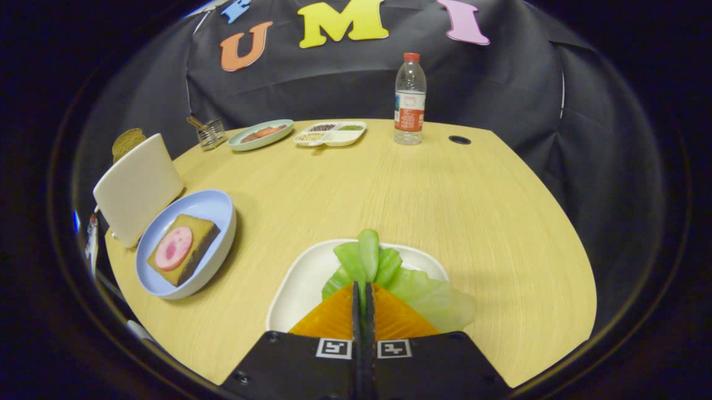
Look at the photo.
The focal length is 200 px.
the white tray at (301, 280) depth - 0.16 m
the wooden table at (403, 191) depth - 0.27 m
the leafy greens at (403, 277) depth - 0.15 m
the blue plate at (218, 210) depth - 0.25 m
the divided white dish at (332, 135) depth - 0.47 m
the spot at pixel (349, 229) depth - 0.22 m
